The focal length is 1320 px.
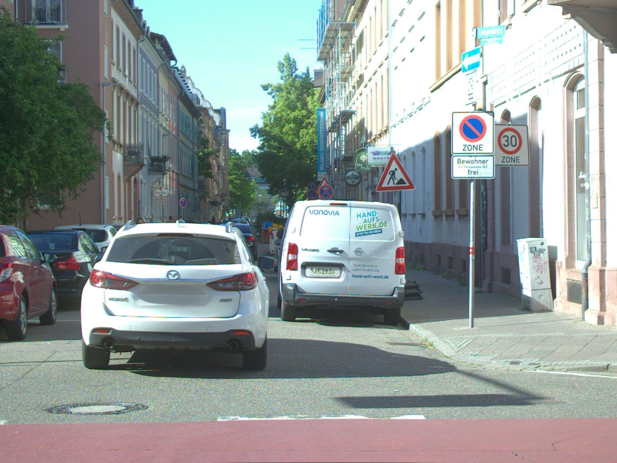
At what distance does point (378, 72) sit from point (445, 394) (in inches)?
1907

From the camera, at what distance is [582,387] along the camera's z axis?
1174 cm

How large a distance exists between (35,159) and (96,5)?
26.7 meters

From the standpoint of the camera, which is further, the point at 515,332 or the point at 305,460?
the point at 515,332

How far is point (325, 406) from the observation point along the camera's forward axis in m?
10.4

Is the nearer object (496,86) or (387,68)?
(496,86)

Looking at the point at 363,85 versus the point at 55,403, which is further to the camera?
the point at 363,85

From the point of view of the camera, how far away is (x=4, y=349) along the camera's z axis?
15.8 metres

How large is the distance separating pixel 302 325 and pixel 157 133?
59.2m

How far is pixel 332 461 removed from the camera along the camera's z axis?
7.85 m

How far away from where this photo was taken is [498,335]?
55.8 feet

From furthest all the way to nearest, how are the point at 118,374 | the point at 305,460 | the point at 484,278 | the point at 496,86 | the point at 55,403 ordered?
the point at 484,278, the point at 496,86, the point at 118,374, the point at 55,403, the point at 305,460

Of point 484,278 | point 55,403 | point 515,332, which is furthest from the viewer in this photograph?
point 484,278

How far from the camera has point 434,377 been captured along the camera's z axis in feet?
42.3

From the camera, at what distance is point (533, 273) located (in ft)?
76.8

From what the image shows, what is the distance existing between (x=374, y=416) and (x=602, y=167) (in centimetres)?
907

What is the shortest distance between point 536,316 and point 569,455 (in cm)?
1211

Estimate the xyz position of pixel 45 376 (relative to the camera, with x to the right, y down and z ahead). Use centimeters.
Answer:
(-247, 135, 1244)

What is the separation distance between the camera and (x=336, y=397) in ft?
36.3

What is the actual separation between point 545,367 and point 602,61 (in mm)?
5574

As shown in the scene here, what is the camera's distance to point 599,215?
1805 cm

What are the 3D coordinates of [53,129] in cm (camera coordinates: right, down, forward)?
(-564, -224, 2925)

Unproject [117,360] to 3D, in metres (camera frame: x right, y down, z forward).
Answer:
(-1.91, 1.29, 13.28)
